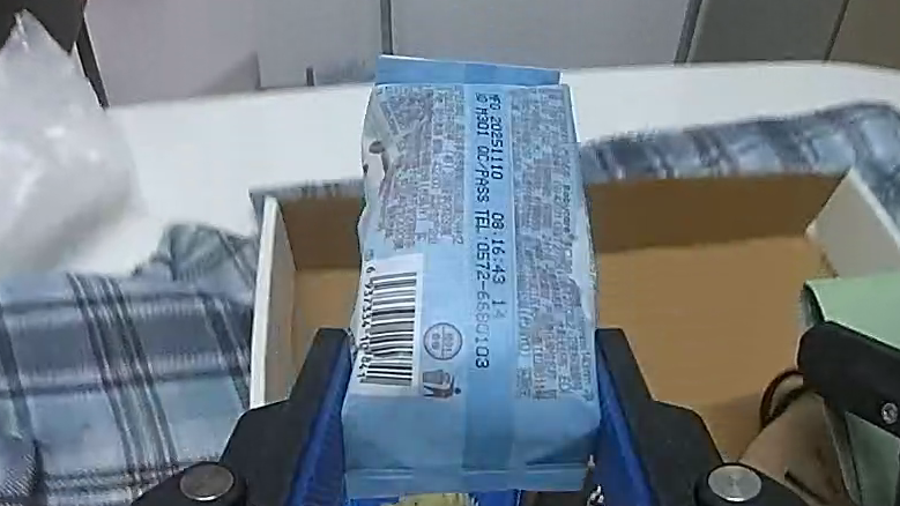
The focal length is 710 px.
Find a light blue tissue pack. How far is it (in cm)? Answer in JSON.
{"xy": [473, 377], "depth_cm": 10.8}
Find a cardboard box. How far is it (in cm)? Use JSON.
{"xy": [704, 262], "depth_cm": 28.2}
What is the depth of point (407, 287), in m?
0.116
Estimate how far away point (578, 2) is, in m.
1.416
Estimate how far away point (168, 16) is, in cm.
186.2
